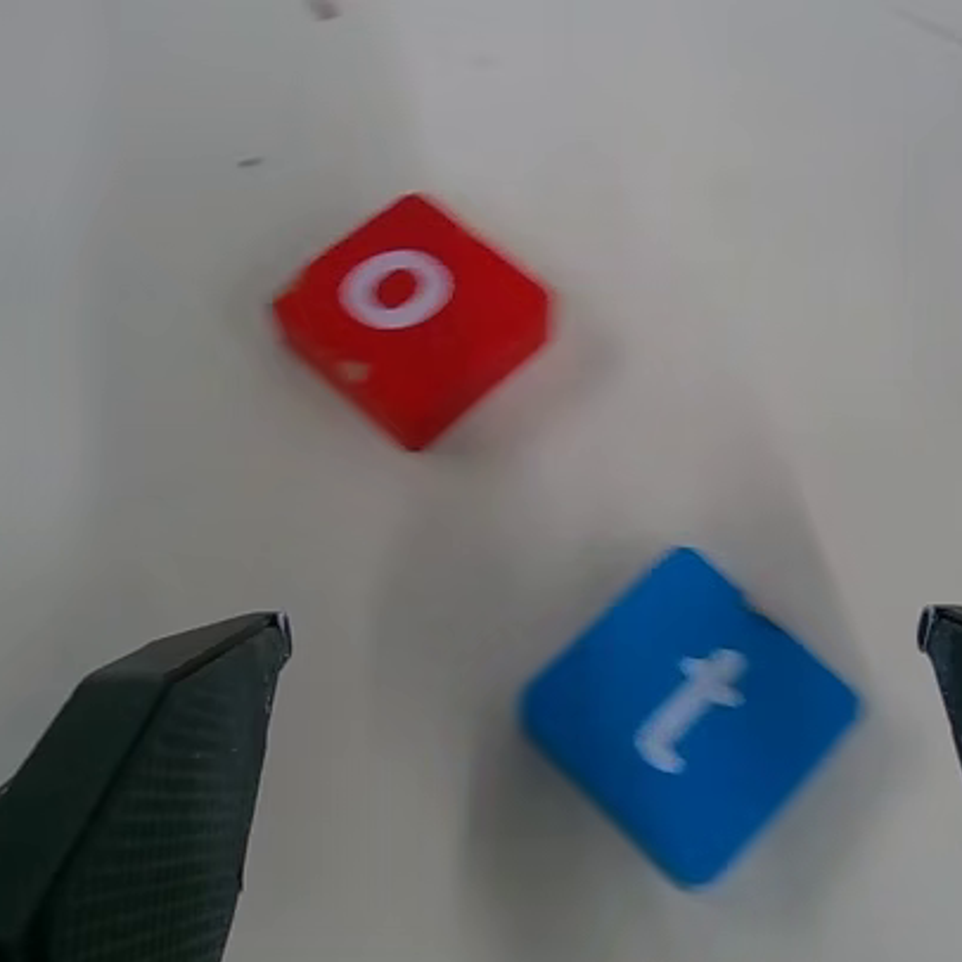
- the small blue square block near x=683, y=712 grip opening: 0.03 m.
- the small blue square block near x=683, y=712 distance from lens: 0.12 m.
